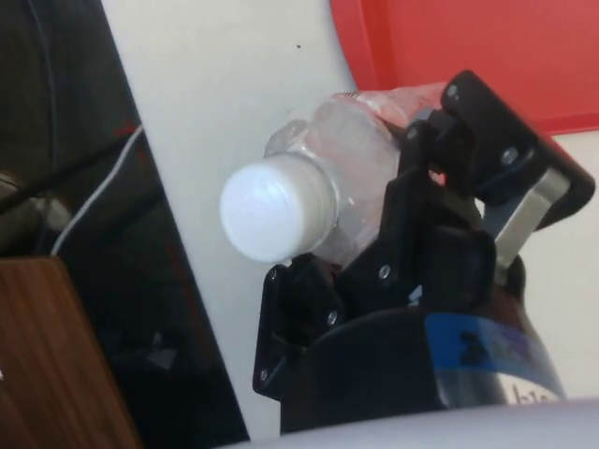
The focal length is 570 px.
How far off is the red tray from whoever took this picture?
40.9 centimeters
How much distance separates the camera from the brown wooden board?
78.9 centimeters
